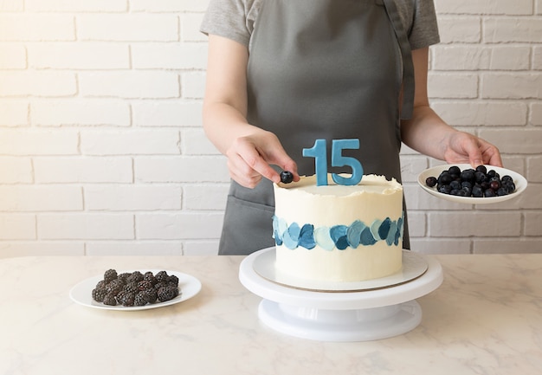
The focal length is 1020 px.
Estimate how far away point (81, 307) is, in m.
1.47
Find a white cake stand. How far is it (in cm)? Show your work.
Pixel: (339, 307)
Endpoints: (260, 303), (421, 308)
Apparent span = √((421 − 260)² + (308 − 303)²) = 161 px
Real span ≈ 21.3 cm
Distance = focal length × real span ÷ apparent span = 1020 × 21.3 ÷ 161 = 134.9 cm
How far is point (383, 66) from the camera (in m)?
1.88
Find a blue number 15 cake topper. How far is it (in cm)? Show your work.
Pixel: (335, 161)
Endpoints: (304, 148), (363, 172)
Apparent span = √((363 − 304)² + (172 − 148)²) = 64 px
Real span ≈ 9.1 cm
Distance = focal length × real span ÷ apparent span = 1020 × 9.1 ÷ 64 = 145.0 cm
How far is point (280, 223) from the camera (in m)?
1.42
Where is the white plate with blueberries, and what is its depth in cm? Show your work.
Pixel: (472, 184)
Endpoints: (417, 180), (526, 186)
Apparent span = √((526 − 417)² + (186 − 180)²) = 109 px
Real span ≈ 16.8 cm
Distance = focal length × real span ÷ apparent span = 1020 × 16.8 ÷ 109 = 157.2 cm
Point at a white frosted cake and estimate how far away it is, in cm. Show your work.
Pixel: (338, 229)
Endpoints: (273, 229), (401, 228)
Apparent span = √((401 − 273)² + (229 − 228)²) = 128 px
Real span ≈ 17.4 cm
Distance = focal length × real span ÷ apparent span = 1020 × 17.4 ÷ 128 = 138.7 cm
